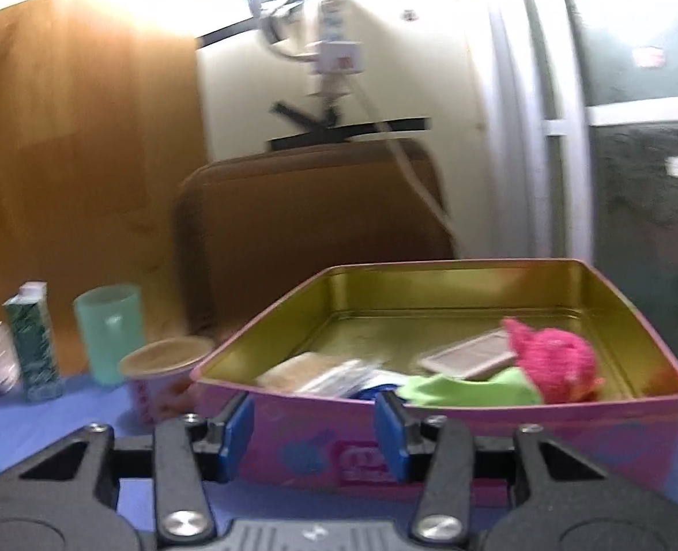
[INFO] point (318, 387) camera depth: 11.4 in
[INFO] point (547, 271) depth: 17.4 in
[INFO] real distance point (650, 382) to point (537, 367): 3.4 in
[INFO] front-most of point (537, 367), point (271, 125): Point (537, 367)
[INFO] point (426, 501) camera depth: 2.5 in
[INFO] point (335, 438) depth from viewpoint: 8.5 in
